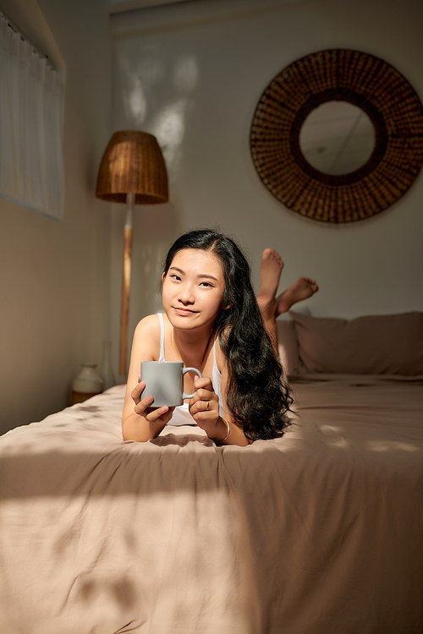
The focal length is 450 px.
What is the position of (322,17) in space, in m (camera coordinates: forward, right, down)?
(2.99, 0.74, -2.00)

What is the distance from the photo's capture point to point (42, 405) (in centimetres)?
240

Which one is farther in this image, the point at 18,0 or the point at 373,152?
the point at 373,152

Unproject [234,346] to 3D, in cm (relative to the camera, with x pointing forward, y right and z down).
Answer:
(129, 7, 8)

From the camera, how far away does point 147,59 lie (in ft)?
10.6

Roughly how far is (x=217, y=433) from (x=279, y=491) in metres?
0.23

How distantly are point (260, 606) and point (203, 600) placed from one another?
11 cm

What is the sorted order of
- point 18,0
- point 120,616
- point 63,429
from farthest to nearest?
point 18,0 > point 63,429 > point 120,616

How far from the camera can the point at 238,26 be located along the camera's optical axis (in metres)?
3.11

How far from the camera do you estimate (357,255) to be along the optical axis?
118 inches

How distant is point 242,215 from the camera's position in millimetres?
3137

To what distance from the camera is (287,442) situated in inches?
46.1

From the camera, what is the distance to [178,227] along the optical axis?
3.22 m

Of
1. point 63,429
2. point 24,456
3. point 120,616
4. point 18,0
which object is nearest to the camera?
point 120,616

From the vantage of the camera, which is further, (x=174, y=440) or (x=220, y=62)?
(x=220, y=62)

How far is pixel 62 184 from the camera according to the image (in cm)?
250

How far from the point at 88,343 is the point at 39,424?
168cm

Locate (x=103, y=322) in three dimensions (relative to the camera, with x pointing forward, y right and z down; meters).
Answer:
(3.17, -0.76, 0.04)

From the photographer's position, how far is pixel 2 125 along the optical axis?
6.59ft

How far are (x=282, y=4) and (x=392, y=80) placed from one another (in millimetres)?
899

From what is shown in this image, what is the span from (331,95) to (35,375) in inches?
99.8

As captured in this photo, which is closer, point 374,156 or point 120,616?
point 120,616

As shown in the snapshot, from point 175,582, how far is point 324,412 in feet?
2.91
